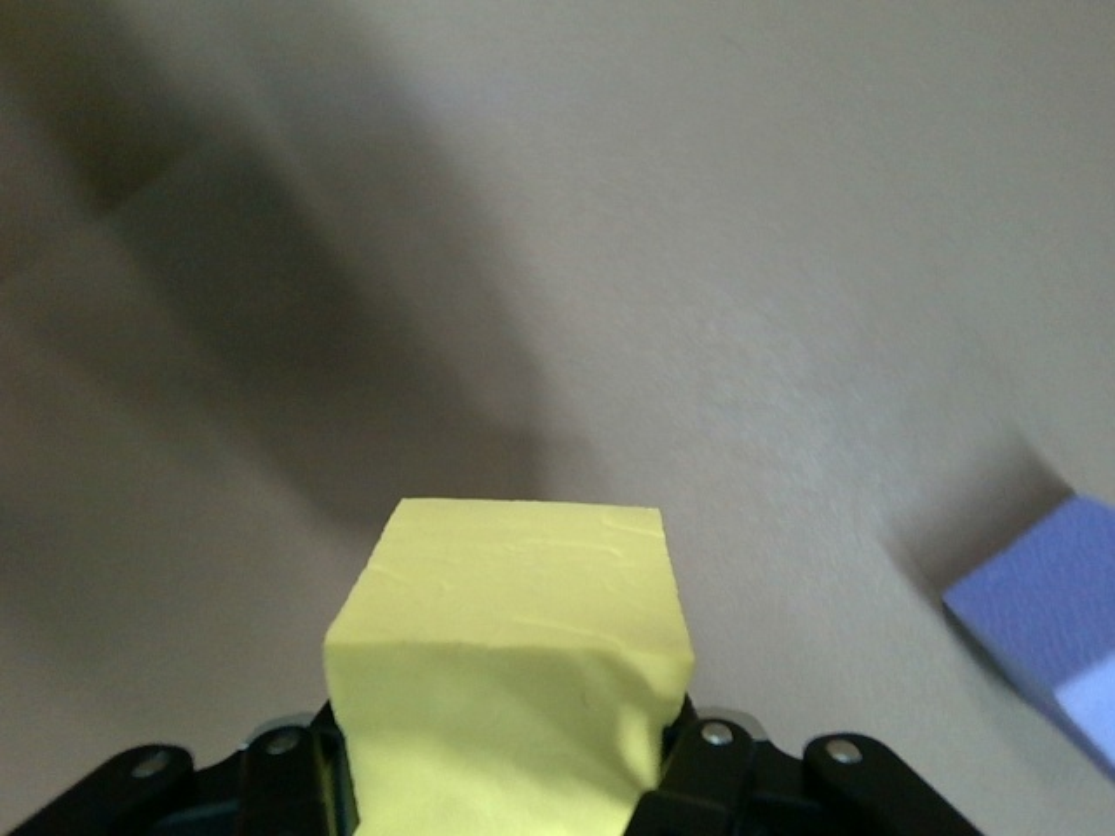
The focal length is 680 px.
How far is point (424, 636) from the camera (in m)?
0.11
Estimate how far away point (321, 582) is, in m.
0.24
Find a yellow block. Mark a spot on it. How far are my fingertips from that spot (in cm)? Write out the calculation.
Where the fingertips would meet: at (517, 666), depth ≈ 16.4 cm
Yellow block: at (509, 653), depth ≈ 10.7 cm
Forward = object depth - fingertip depth = 10.7 - 16.4 = -5.7 cm
Right of the fingertips ≈ 0.2 cm
Down from the fingertips ≈ -2.3 cm
Total distance = √(forward² + right² + down²) = √((-5.7)² + 0.2² + (-2.3)²) = 6.1 cm
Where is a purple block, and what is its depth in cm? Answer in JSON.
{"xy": [1035, 605], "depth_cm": 21.1}
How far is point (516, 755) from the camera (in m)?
0.11
